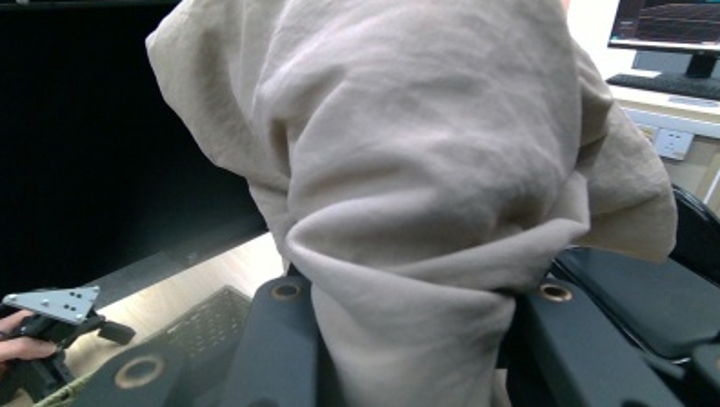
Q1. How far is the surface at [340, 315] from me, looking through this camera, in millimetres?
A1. 66 mm

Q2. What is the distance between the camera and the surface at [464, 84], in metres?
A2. 0.064 m

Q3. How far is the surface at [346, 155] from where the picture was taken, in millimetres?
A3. 66 mm

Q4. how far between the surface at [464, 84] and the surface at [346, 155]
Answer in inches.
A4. 0.9 in

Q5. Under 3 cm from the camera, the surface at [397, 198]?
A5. no

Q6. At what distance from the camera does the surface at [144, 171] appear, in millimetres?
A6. 1069 mm

